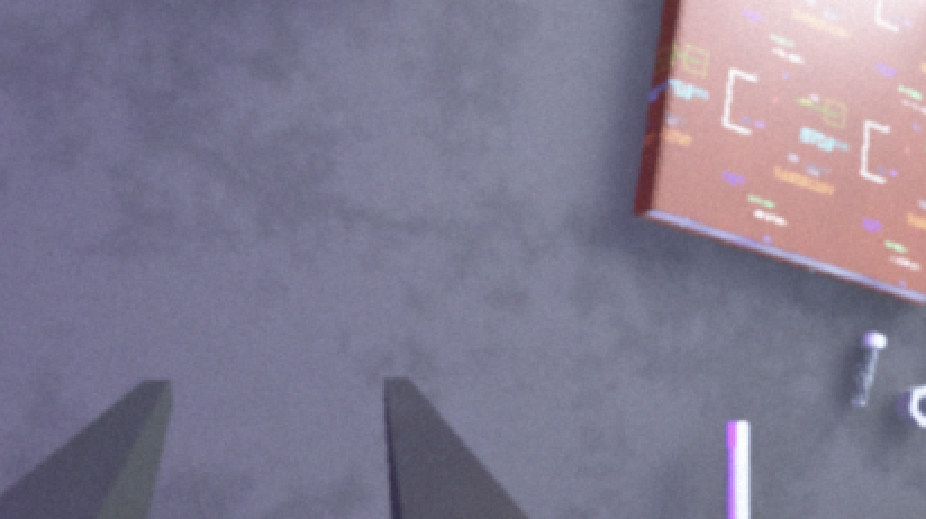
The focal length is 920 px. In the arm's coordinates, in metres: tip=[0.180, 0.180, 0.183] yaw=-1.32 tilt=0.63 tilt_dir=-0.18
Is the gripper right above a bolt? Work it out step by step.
Bolt: pixel (866, 367)
Where the gripper would land, going straight down: (155, 409)
Error right in the image ~ 0.306 m
Error up in the image ~ 0.018 m
Image right, in the arm's axes = (cos(yaw), sin(yaw)) = (cos(-1.32), sin(-1.32)) = (0.248, -0.969)
Image up, in the arm's axes = (-sin(yaw), cos(yaw)) = (0.969, 0.248)
Move = error right * image right + error up * image up = 0.306 * (0.248, -0.969) + 0.018 * (0.969, 0.248) = (0.093, -0.292) m
New position = tip + move = (0.180, 0.180) + (0.093, -0.292) = (0.273, -0.112) m
Length of the move = sqrt(0.093**2 + (-0.292)**2) = 0.306 m
Lined up (within 0.02 m)? 0.306 >= 0.02, so no
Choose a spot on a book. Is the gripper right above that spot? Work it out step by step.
Book: pixel (816, 32)
Where the gripper would land, going straight down: (155, 409)
Error right in the image ~ 0.283 m
Error up in the image ~ 0.166 m
Image right, in the arm's axes = (cos(yaw), sin(yaw)) = (cos(-1.32), sin(-1.32)) = (0.248, -0.969)
Image up, in the arm's axes = (-sin(yaw), cos(yaw)) = (0.969, 0.248)
Move = error right * image right + error up * image up = 0.283 * (0.248, -0.969) + 0.166 * (0.969, 0.248) = (0.231, -0.233) m
New position = tip + move = (0.180, 0.180) + (0.231, -0.233) = (0.411, -0.053) m
Length of the move = sqrt(0.231**2 + (-0.233)**2) = 0.328 m
Lined up (within 0.02 m)? 0.328 >= 0.02, so no
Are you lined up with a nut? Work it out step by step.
Nut: pixel (918, 407)
Where the gripper would land, going straight down: (155, 409)
Error right in the image ~ 0.341 m
Error up in the image ~ -0.001 m
Image right, in the arm's axes = (cos(yaw), sin(yaw)) = (cos(-1.32), sin(-1.32)) = (0.248, -0.969)
Image up, in the arm's axes = (-sin(yaw), cos(yaw)) = (0.969, 0.248)
Move = error right * image right + error up * image up = 0.341 * (0.248, -0.969) + (-0.001) * (0.969, 0.248) = (0.084, -0.331) m
New position = tip + move = (0.180, 0.180) + (0.084, -0.331) = (0.264, -0.151) m
Length of the move = sqrt(0.084**2 + (-0.331)**2) = 0.341 m
Lined up (within 0.02 m)? 0.341 >= 0.02, so no
